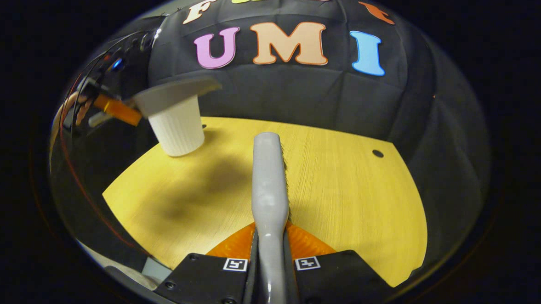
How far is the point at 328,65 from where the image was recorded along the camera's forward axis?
471mm

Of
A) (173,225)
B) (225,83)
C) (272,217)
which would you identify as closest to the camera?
(272,217)

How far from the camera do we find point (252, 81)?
1.926ft

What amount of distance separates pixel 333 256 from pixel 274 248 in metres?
0.044

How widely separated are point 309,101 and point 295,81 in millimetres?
119

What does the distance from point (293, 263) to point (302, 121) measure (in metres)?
0.667

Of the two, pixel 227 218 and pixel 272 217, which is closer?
pixel 272 217

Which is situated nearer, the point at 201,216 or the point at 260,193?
the point at 260,193

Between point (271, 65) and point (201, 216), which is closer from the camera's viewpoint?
point (201, 216)

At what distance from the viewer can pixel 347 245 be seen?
20.9 centimetres

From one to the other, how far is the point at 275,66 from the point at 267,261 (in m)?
0.665

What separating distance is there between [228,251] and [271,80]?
0.652 metres

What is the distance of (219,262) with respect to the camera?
0.061 meters

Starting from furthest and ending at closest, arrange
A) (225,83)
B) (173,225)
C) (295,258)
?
(225,83)
(173,225)
(295,258)

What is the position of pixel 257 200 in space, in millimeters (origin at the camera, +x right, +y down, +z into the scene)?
(-11, 46, 116)

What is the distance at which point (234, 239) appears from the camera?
9.9 centimetres

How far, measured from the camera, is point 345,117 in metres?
0.600

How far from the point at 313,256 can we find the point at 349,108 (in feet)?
2.157

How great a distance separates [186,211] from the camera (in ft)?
0.895

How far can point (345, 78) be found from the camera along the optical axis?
484 millimetres

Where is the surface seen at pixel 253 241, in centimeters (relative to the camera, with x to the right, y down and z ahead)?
(-1.4, 7.9, 9.4)

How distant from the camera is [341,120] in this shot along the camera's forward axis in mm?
617

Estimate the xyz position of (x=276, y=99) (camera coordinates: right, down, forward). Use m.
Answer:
(0.028, -0.267, 0.623)
